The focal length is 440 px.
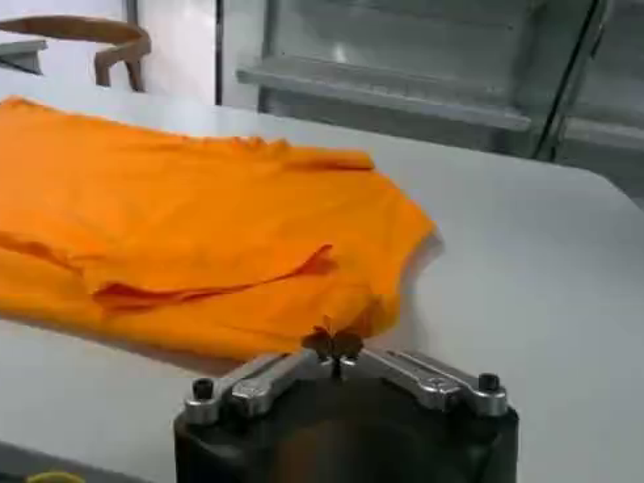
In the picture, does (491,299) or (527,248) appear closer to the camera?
(491,299)

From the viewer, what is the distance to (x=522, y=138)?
4.562 feet

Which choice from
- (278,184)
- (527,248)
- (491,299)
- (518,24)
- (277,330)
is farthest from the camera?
(518,24)

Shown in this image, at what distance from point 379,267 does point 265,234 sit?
0.312 ft

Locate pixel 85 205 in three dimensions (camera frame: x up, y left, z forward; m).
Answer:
(0.030, 0.199, 0.364)

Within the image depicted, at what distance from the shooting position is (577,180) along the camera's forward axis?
0.608 m

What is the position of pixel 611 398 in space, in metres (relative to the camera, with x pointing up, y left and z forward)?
(-0.091, -0.168, 0.247)

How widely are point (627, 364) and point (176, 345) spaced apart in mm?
281

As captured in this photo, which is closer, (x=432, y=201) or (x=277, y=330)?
(x=277, y=330)

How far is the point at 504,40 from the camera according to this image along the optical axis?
58.86 inches

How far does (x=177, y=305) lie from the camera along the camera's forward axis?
0.853 feet

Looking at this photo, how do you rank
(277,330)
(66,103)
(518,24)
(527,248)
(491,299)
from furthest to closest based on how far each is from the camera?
(518,24), (66,103), (527,248), (491,299), (277,330)

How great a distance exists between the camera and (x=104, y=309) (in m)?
0.251

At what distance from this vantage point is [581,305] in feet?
1.085

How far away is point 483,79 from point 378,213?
1380 mm

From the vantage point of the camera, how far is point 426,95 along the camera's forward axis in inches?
54.19

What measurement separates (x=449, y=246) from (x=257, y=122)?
38.4cm

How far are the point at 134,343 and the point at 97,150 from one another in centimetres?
31.4

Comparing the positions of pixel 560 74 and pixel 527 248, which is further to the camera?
pixel 560 74

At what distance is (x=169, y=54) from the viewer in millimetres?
1984

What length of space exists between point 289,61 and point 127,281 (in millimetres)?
1468

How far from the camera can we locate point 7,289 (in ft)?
0.860

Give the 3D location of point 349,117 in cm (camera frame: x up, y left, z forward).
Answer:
(47.8, -10.7, 169.0)
